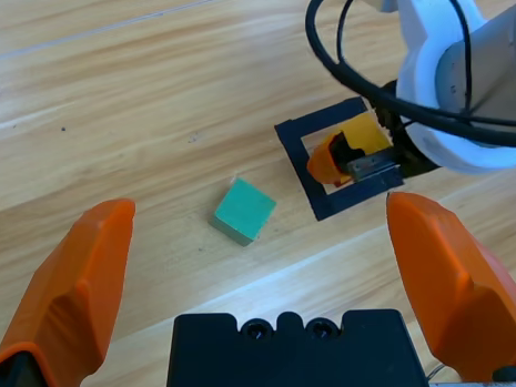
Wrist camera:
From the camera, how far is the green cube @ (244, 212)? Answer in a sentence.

The estimated depth of the green cube @ (244, 212) from the camera is 36.4 centimetres.

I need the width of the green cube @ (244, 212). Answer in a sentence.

A grasp on the green cube @ (244, 212) requires a jaw opening of about 4.1 centimetres.

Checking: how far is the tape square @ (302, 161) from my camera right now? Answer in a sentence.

The tape square @ (302, 161) has a depth from the camera of 42.8 centimetres.

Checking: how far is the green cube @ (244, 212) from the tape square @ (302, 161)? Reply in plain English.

Straight-line distance, the green cube @ (244, 212) to the tape square @ (302, 161): 9.8 centimetres.

